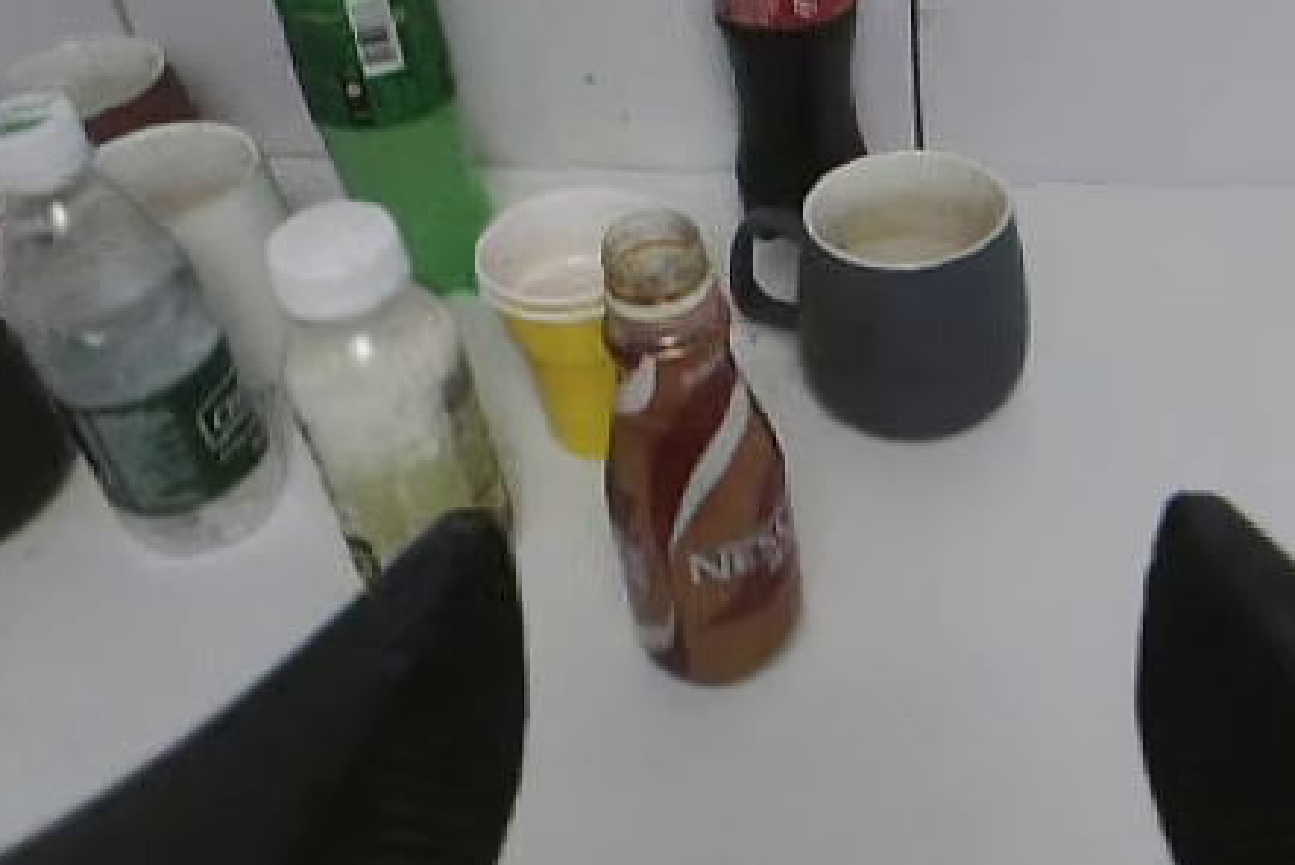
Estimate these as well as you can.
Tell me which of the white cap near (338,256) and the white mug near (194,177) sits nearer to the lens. The white cap.
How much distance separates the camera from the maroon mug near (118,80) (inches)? Roughly 26.0 in.
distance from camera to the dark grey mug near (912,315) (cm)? Roughly 50.5 cm.
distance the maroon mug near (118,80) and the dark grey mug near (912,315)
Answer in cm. Roughly 40.2 cm.
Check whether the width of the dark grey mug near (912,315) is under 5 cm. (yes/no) No.
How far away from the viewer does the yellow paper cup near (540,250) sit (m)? Roughly 0.537 m.
